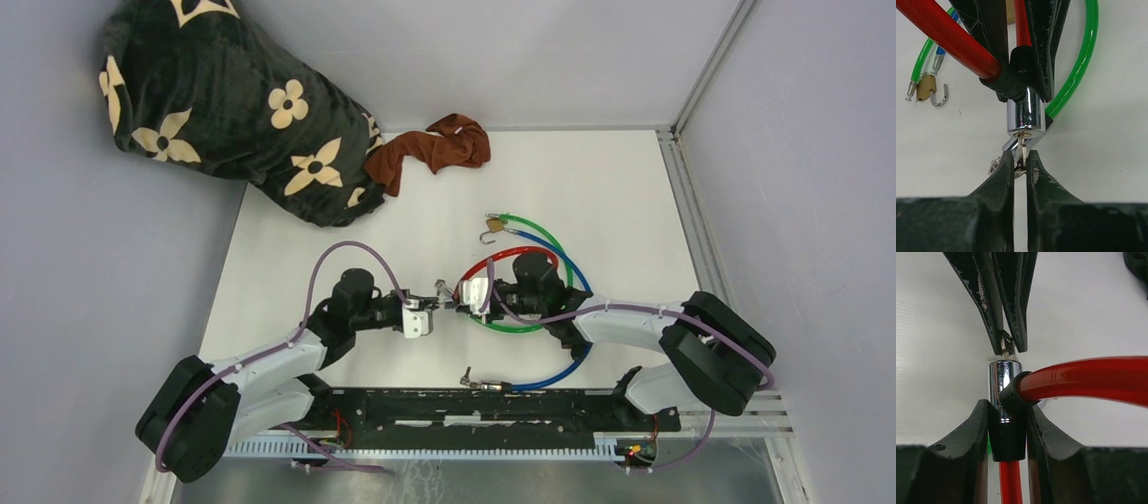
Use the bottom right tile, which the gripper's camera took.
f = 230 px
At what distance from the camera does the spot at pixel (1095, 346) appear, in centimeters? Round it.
31cm
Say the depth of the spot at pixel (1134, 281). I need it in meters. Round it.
0.39m
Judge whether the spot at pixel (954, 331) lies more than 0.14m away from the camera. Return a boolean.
true
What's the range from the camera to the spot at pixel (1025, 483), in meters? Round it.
0.22m
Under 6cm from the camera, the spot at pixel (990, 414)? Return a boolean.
false
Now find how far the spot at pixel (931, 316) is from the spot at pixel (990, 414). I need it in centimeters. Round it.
15cm
